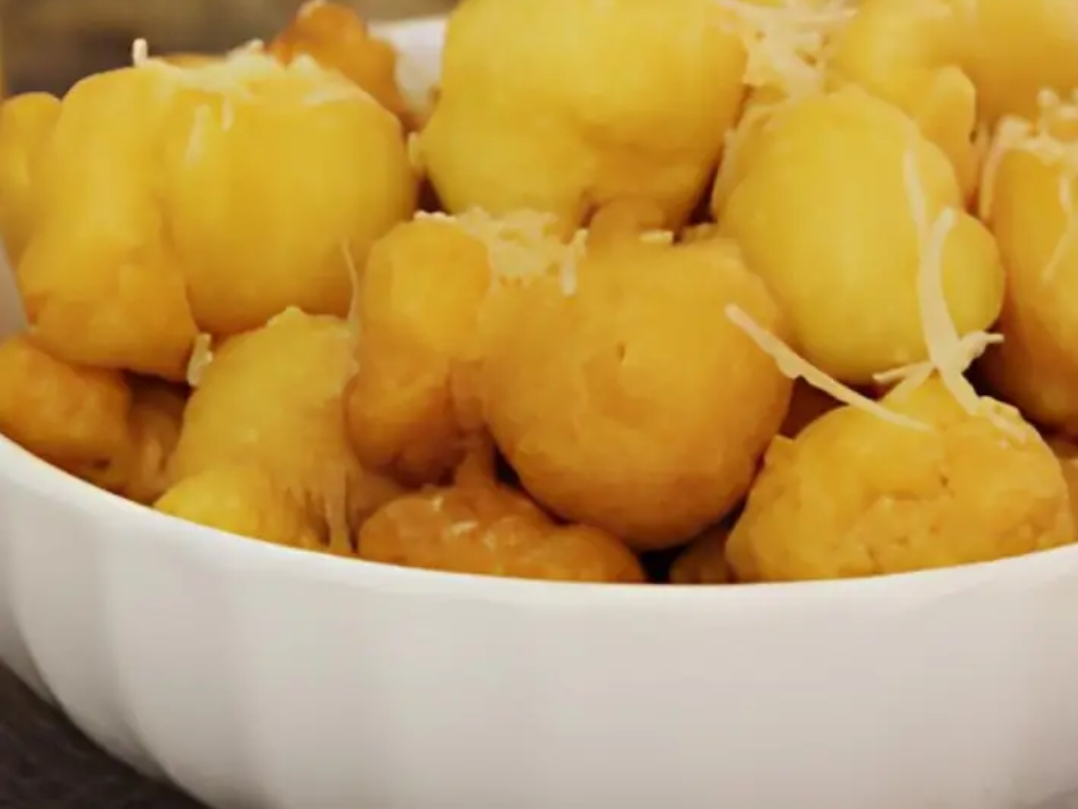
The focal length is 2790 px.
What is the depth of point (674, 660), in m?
0.326
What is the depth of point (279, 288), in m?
0.378
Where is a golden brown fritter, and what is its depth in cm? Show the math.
Location: (900, 493)
Opposite edges: (736, 523), (1058, 466)
Span in the image = sqrt((1058 - 736)^2 + (523 - 466)^2) = 327 px
Actual span ≈ 4.0 cm
Distance = focal length * actual span / span in the image = 2790 * 4.0 / 327 = 34.1 cm
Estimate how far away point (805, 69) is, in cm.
38.4
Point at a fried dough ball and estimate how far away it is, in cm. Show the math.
Location: (204, 206)
Opposite edges: (22, 288), (396, 120)
Span in the image = sqrt((396 - 22)^2 + (288 - 120)^2) = 410 px
Actual span ≈ 5.5 cm
Distance = focal length * actual span / span in the image = 2790 * 5.5 / 410 = 37.4 cm
